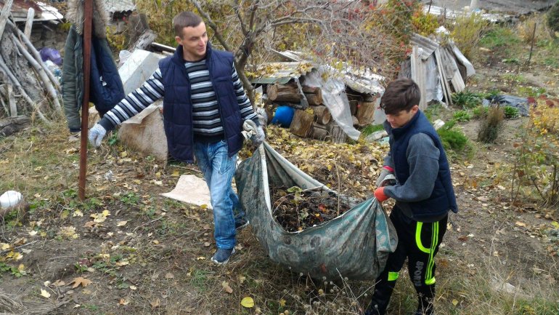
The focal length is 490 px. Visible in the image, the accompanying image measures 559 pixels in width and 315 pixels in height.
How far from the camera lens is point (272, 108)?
663 centimetres

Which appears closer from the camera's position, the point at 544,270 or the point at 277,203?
the point at 277,203

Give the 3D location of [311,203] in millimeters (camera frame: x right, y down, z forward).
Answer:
(212, 308, 3305)

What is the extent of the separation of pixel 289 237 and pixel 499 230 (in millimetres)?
2599

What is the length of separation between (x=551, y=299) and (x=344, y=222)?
1572 mm

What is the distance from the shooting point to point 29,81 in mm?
6281

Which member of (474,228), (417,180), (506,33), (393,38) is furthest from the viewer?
(506,33)

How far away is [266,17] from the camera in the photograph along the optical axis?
4.96 meters

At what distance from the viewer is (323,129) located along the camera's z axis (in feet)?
21.6

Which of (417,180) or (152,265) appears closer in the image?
(417,180)

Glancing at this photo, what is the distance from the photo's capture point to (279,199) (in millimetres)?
3309

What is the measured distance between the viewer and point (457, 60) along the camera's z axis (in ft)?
33.9

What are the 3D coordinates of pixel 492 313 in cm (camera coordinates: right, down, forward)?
(128, 94, 295)

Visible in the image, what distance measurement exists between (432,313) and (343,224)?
83cm

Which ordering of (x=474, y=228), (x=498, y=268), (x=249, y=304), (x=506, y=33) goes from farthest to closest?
(x=506, y=33), (x=474, y=228), (x=498, y=268), (x=249, y=304)

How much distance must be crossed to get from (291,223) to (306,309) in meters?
0.56

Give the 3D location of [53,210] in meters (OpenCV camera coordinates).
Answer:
(-1.84, 0.43, 4.01)

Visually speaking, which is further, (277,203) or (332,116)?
(332,116)

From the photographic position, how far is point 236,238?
3781mm

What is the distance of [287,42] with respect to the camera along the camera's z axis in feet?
26.1

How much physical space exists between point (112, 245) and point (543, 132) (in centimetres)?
442

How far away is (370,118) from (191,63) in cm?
474

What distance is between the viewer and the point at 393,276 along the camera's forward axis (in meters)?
2.92
